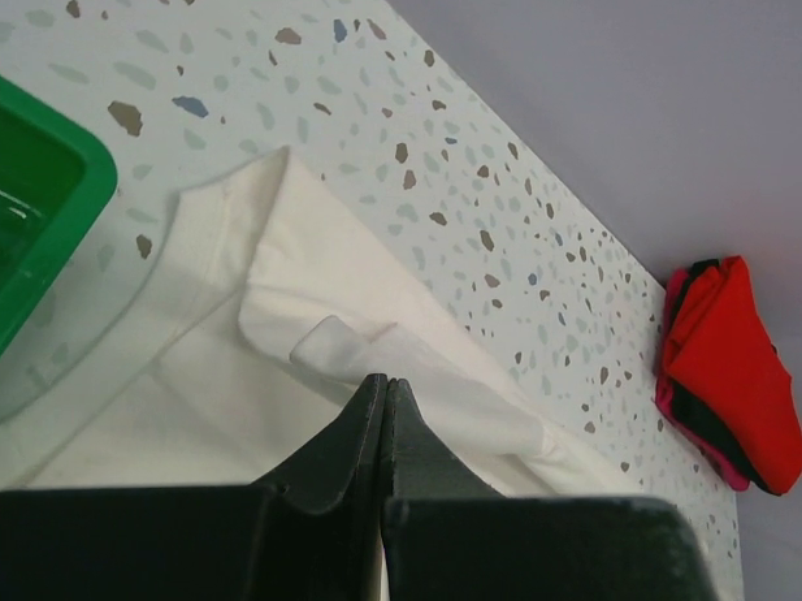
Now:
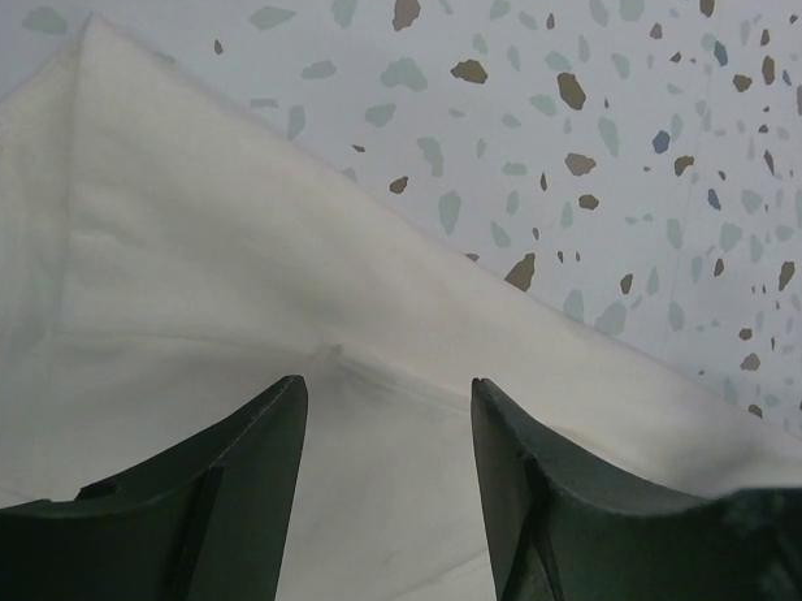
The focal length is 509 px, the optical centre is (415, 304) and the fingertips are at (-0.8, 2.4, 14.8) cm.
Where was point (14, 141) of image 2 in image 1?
[233, 196]
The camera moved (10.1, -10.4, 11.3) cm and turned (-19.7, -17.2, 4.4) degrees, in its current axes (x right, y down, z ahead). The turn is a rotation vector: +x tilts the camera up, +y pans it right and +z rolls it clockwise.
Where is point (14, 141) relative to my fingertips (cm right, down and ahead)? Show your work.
Same point in image 1: (233, 196)
Lens distortion: small
With the camera's turn undone = (233, 196) rotated by (19.7, 17.2, -4.4) degrees = (366, 14)
Shift in x = 366 − 14 = 352 px
Pixels from centre = 366 − 415 = -49 px
Depth = (focal length × move right − pixels from centre × move ahead) / shift = (509 × 10.1 − (-49) × 11.3) / 352 = (5140.9 − (-553.7)) / 352 = 5694.6 / 352 = 16.2 cm
Right of the camera ≈ -12.9 cm
Down from the camera ≈ -5.3 cm
Offset = (right, down, depth) − fingertips = (-12.9, -5.3, 16.2) − (-0.8, 2.4, 14.8) = (-12.1, -7.7, 1.4) cm
If I closed now, would that point be between the fingertips? no
